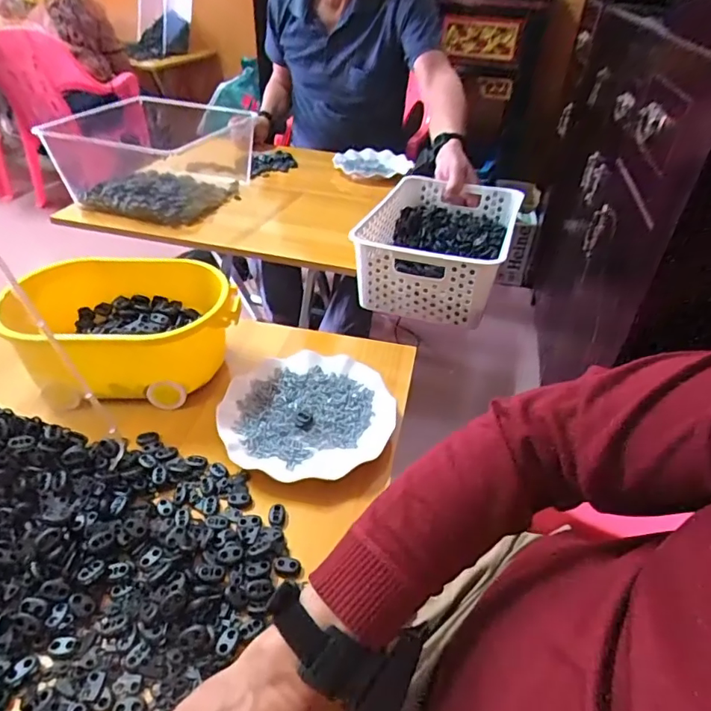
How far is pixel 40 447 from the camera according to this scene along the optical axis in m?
0.458

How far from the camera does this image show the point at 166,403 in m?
0.555

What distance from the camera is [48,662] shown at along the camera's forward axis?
35.8 centimetres

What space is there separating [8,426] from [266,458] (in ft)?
0.768

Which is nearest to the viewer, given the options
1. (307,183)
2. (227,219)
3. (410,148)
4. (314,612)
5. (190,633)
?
(314,612)

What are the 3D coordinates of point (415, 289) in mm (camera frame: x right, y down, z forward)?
(81, -89, 677)

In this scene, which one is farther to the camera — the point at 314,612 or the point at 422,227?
the point at 422,227

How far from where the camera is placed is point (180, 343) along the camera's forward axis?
520 millimetres

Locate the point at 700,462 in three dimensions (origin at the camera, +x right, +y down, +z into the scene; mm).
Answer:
(195, 60, 285)

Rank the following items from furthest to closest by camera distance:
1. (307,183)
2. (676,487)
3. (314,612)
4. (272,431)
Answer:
(307,183)
(272,431)
(314,612)
(676,487)

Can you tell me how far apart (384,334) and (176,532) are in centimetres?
103.6

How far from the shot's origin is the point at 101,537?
16.37 inches

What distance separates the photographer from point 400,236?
855 mm

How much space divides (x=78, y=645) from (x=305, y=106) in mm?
1436

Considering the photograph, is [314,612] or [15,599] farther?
[15,599]

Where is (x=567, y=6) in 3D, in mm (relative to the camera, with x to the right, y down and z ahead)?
(676, -1111, 1607)

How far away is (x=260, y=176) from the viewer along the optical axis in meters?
1.172

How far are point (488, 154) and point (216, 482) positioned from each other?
1742 millimetres

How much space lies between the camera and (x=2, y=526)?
0.410 m

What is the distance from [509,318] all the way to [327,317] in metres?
0.664

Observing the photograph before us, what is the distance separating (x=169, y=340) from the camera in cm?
50.9

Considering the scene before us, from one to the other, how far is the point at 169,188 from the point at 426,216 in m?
0.522

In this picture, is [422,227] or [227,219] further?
[227,219]
